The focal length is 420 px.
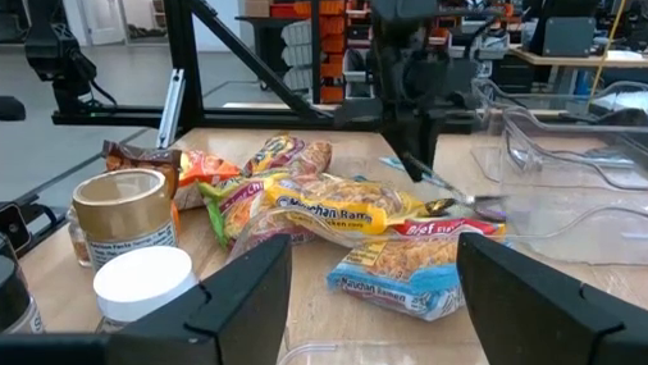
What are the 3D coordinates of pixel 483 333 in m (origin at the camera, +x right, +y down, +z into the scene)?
(0.035, 0.033, 0.091)

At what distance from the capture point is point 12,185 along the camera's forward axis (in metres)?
2.17

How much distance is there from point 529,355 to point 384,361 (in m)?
0.24

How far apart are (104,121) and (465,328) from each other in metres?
0.71

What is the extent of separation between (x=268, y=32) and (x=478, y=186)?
267.4cm

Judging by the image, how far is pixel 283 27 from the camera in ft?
9.38

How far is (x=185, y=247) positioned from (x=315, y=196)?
0.15 m

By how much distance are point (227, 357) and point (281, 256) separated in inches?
1.23

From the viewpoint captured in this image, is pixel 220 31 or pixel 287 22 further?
pixel 287 22

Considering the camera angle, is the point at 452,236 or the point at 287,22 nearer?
the point at 452,236

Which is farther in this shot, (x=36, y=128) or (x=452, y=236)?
(x=36, y=128)

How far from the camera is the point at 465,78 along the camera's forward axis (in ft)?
1.42

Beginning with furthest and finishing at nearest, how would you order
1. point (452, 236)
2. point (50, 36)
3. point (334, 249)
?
point (50, 36) > point (334, 249) > point (452, 236)

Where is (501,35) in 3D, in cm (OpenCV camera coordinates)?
(107.9, -89.6, 248.6)

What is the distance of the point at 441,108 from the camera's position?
47.2 cm

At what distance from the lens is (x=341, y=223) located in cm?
37.2

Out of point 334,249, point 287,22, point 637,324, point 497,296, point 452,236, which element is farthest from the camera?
point 287,22

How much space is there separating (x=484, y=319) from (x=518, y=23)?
9.453 ft

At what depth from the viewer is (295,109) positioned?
76.6 cm

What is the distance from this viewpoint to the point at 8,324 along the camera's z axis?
21.0 cm

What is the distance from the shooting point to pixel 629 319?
60mm

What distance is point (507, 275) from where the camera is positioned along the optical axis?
0.08m

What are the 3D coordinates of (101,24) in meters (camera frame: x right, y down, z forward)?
(-2.470, -1.753, 4.613)
